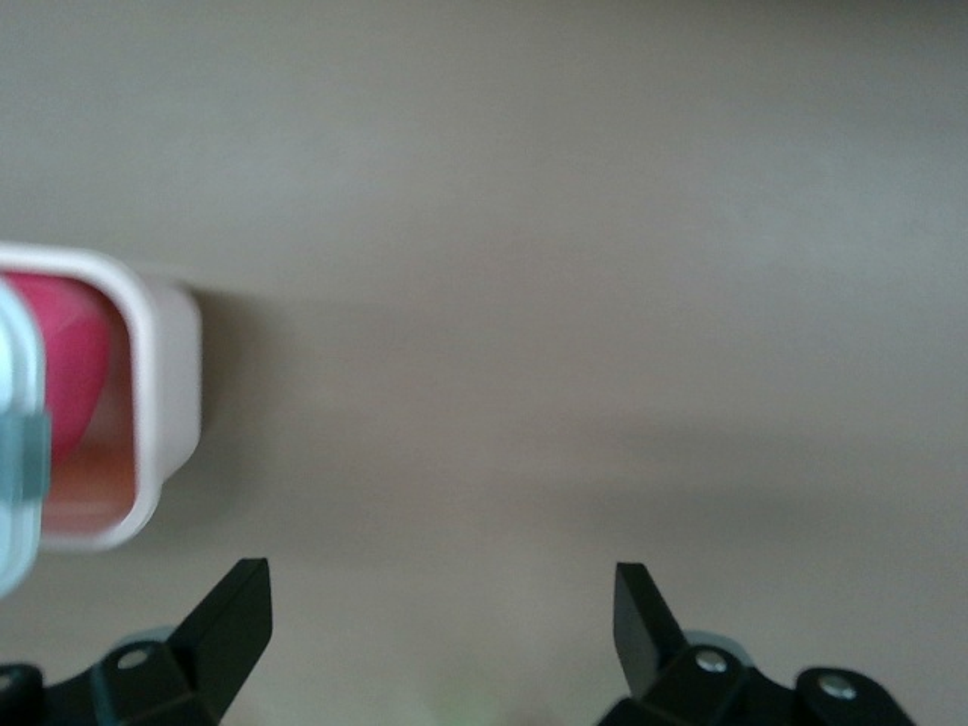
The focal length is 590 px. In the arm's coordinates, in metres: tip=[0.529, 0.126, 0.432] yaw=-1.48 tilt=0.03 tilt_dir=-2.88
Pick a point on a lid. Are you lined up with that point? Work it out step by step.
Lid: at (24, 424)
Where the gripper would land: (471, 363)
Error right in the image: about -0.296 m
Error up in the image: about -0.007 m
Image right, in the arm's axes = (cos(yaw), sin(yaw)) = (cos(-1.48), sin(-1.48)) = (0.091, -0.996)
Image up, in the arm's axes = (-sin(yaw), cos(yaw)) = (0.996, 0.091)
Move = error right * image right + error up * image up = -0.296 * (0.091, -0.996) + (-0.007) * (0.996, 0.091) = (-0.034, 0.294) m
Goal = tip + move = (0.529, 0.126) + (-0.034, 0.294) = (0.495, 0.420) m
Distance to move = sqrt((-0.034)^2 + 0.294^2) = 0.296 m
Lined up (within 0.02 m)? 0.296 >= 0.02, so no
